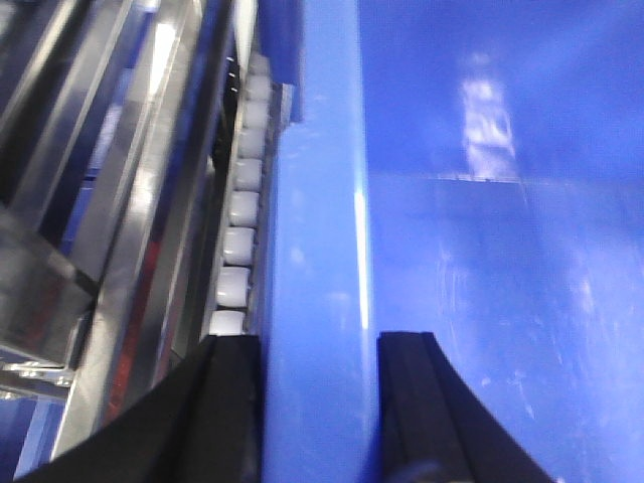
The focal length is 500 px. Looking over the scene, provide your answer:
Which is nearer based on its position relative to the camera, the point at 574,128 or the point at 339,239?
the point at 339,239

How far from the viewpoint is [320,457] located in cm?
8.4

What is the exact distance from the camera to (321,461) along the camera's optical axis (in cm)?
8.4

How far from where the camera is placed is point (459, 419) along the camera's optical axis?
8.1 cm

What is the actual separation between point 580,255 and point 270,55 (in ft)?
1.062

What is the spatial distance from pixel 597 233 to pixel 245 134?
1.008ft

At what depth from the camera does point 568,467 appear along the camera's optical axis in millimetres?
252

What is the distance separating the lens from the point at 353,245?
10.1 centimetres

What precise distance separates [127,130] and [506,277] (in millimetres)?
291

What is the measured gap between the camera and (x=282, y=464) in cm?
8.4

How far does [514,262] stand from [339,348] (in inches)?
9.55

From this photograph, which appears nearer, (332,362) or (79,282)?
(332,362)

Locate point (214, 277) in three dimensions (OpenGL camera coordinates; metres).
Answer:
(-0.072, -0.044, -0.383)

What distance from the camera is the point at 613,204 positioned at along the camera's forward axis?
321 mm

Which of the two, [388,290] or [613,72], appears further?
[388,290]

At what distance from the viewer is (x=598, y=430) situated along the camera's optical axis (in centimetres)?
26.1

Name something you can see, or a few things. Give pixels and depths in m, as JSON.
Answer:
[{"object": "blue bin", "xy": [317, 202], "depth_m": 0.105}]

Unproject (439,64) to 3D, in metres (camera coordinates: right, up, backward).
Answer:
(0.065, 0.077, -0.248)
